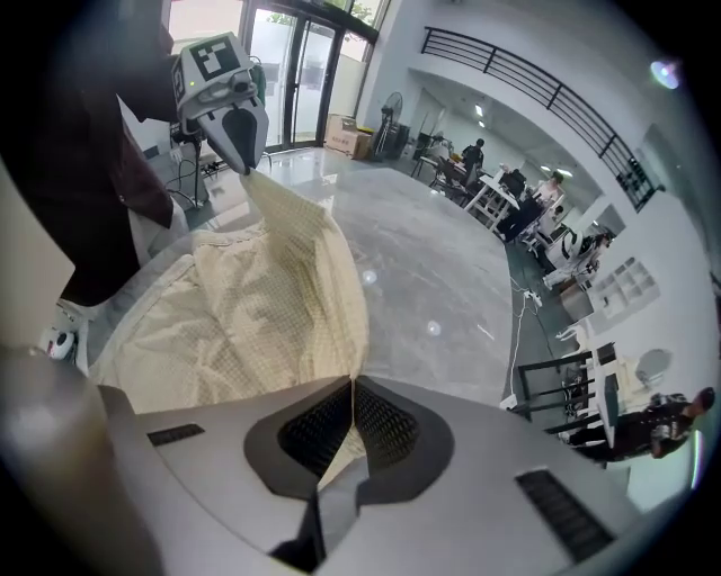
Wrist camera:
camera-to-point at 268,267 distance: 26 centimetres
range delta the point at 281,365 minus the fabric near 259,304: -3 centimetres
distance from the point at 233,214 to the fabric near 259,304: 25 centimetres
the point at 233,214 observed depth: 31 centimetres
